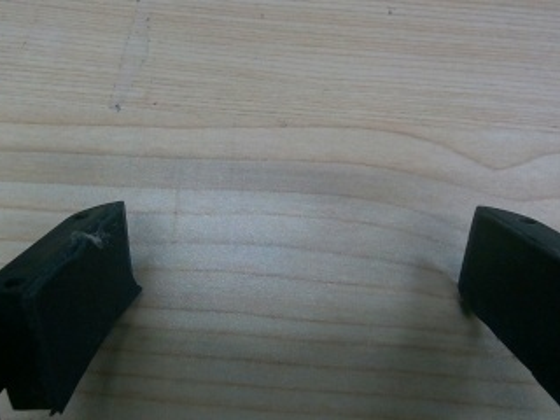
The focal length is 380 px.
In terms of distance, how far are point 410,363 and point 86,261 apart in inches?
3.01

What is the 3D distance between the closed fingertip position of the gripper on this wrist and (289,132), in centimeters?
3.3

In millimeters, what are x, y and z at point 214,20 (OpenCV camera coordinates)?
(-25, -72, 143)

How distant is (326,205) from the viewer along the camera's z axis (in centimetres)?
11.1

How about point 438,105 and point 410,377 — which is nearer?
point 410,377

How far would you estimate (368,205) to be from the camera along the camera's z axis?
0.365 ft

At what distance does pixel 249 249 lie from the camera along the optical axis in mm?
104

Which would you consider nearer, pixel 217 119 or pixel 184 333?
pixel 184 333

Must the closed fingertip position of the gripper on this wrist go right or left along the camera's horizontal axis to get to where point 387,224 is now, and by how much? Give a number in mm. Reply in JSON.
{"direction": "right", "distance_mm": 26}

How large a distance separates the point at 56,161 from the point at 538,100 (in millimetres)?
158

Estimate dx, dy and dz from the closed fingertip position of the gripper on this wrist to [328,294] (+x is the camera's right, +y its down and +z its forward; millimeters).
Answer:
(9, 14, -15)

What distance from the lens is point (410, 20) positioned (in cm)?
14.7

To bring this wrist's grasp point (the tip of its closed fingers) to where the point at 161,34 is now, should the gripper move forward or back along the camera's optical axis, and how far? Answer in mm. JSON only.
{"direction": "forward", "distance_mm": 25}

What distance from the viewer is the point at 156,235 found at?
0.104m

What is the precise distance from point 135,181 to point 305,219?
0.052 metres

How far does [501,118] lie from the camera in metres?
0.128

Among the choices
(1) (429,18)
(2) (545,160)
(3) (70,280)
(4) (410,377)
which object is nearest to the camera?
(3) (70,280)

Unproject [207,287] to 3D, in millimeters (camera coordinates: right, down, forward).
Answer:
(-19, 20, 99)

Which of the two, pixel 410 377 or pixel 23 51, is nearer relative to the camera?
pixel 410 377

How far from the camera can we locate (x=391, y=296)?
0.328 ft

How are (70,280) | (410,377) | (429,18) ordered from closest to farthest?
(70,280) → (410,377) → (429,18)

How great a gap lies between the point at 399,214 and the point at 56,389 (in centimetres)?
9.1

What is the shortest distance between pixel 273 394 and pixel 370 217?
0.053 m

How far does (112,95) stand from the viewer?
0.410 feet

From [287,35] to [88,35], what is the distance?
0.074 metres

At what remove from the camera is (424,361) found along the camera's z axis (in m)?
0.093

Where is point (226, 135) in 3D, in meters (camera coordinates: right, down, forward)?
(-0.017, -0.024, 0.120)
